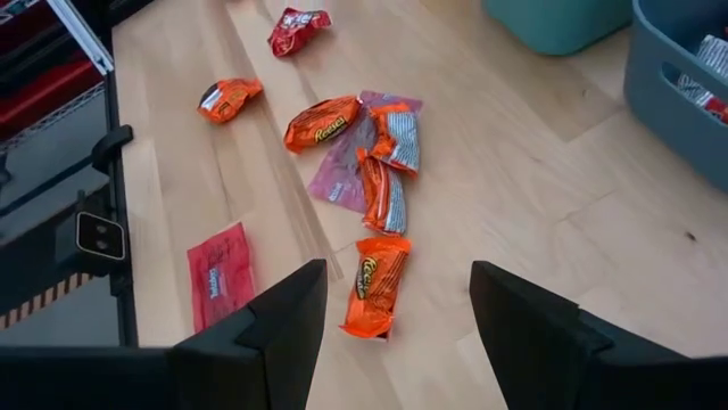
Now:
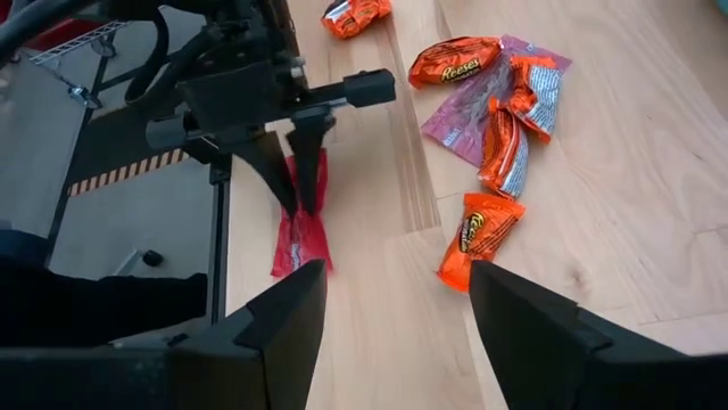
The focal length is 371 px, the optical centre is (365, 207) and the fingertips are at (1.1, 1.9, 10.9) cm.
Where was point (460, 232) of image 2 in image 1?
[356, 281]
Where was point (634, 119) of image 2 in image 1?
[481, 139]
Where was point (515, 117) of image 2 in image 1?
[381, 162]
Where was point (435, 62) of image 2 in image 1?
[305, 127]
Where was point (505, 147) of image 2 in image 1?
[380, 190]
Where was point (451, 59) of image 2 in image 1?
[319, 122]
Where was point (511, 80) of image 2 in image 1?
[375, 129]
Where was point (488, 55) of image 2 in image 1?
[350, 111]
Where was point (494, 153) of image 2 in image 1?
[373, 197]
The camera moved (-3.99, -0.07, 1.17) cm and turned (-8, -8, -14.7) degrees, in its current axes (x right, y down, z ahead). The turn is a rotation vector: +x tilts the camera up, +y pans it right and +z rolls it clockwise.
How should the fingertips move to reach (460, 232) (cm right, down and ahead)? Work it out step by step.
Match in image 1: (356, 281)
Lens distortion: small
With the camera's turn undone = (356, 281) rotated by (8, 8, 14.7) degrees = (395, 231)
Disparity in x = 395 − 460 = -65 px
Pixels from centre = 395 − 365 = 30 px
Depth = (focal length × move right − pixels from centre × move ahead) ÷ disparity = (371 × (-3.99) − 30 × 1.17) ÷ (-65) = (-1480.29 − 35.1) ÷ (-65) = -1515.39 ÷ (-65) = 23.3 cm
Right of the camera = (x − centre x) × depth ÷ focal length = (460 − 365) × 23.3 ÷ 371 = 6.0 cm
Down from the camera = (y − centre y) × depth ÷ focal length = (232 − 207) × 23.3 ÷ 371 = 1.6 cm
From the fingertips = (right, down, depth) − fingertips = (6.0, 1.6, 23.3) − (1.1, 1.9, 10.9) = (4.9, -0.3, 12.4) cm
Would the fingertips close on that exact spot? no
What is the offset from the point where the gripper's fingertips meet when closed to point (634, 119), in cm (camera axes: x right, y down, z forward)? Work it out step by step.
Match in image 1: (481, 139)
Lens distortion: small
With the camera's turn undone = (481, 139) rotated by (8, 8, 14.7) degrees = (567, 121)
Disparity in x = 567 − 634 = -67 px
Pixels from centre = 567 − 365 = 202 px
Depth = (focal length × move right − pixels from centre × move ahead) ÷ disparity = (371 × (-3.99) − 202 × 1.17) ÷ (-67) = (-1480.29 − 236.34) ÷ (-67) = -1716.63 ÷ (-67) = 25.6 cm
Right of the camera ≈ 18.8 cm
Down from the camera ≈ -6.2 cm
From the fingertips = (right, down, depth) − fingertips = (18.8, -6.2, 25.6) − (1.1, 1.9, 10.9) = (17.7, -8.1, 14.7) cm
Would the fingertips close on that exact spot? no
